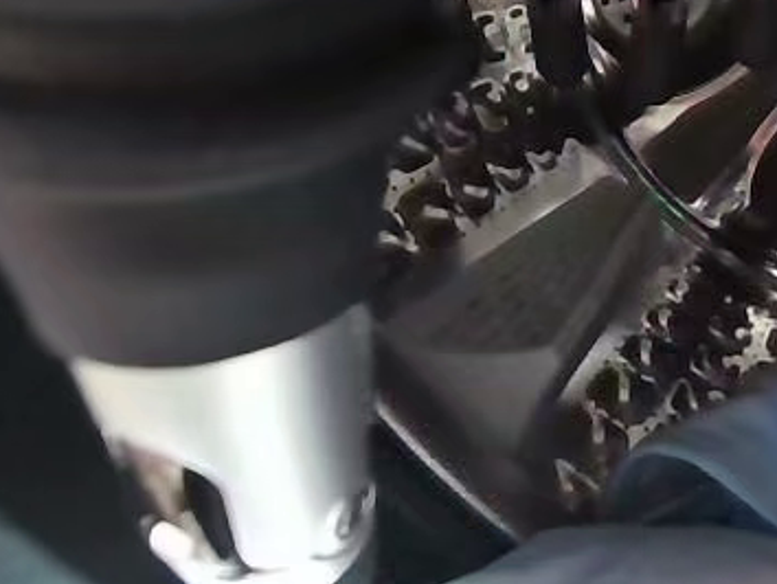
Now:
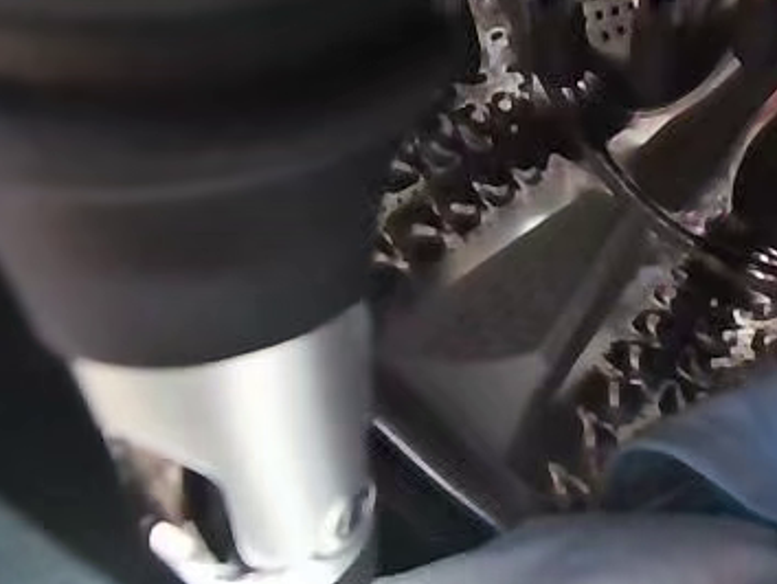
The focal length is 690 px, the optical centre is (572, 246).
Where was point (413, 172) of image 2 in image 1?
[427, 151]
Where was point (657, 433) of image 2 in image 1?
[673, 438]
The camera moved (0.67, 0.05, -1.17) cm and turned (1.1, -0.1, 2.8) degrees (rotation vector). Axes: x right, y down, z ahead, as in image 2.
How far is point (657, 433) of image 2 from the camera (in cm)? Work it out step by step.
In image 1: (673, 438)
Lens distortion: small
Corrected for the turn = (673, 438) rotated by (-1.1, 0.1, -2.8) degrees = (684, 447)
Disparity in x = 684 - 657 = 27 px
Pixels from centre = 684 - 572 = 112 px
Depth = (focal length * move right - pixels from centre * move ahead) / disparity = (690 * 0.67 - 112 * (-1.17)) / 27 = (462.3 - (-131.04)) / 27 = 593.34 / 27 = 22.0 cm
